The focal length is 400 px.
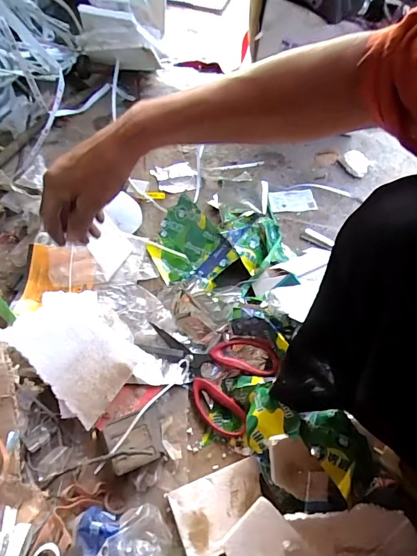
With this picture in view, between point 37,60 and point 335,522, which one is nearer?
point 335,522

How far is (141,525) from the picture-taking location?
44.7 centimetres

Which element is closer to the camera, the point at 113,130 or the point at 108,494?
the point at 113,130

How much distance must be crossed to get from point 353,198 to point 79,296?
0.558m

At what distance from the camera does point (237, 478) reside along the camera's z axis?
1.664 feet

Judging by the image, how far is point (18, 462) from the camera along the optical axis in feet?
1.551

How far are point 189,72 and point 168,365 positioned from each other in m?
0.774

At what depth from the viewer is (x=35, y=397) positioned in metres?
0.555

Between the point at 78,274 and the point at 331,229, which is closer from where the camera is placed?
the point at 78,274

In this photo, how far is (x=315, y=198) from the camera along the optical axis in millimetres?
798

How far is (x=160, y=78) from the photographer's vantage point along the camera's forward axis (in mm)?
981

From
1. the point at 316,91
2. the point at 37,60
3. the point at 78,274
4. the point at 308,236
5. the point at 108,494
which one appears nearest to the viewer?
the point at 316,91

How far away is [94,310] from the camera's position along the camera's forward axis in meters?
0.585

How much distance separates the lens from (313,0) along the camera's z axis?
0.686 m

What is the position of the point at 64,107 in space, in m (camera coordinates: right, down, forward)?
(-0.316, -0.374, 0.886)

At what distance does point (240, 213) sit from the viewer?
0.760 metres

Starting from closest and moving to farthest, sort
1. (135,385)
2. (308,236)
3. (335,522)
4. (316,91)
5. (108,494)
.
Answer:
(316,91)
(335,522)
(108,494)
(135,385)
(308,236)

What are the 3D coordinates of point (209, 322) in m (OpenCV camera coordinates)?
(0.002, 0.069, 0.608)

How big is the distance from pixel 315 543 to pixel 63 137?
842 millimetres

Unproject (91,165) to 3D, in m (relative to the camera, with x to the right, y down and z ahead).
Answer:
(-0.104, -0.099, 0.356)

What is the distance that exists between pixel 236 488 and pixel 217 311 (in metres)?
0.244

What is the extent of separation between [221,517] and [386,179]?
729 millimetres

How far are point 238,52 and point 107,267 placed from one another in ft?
3.719
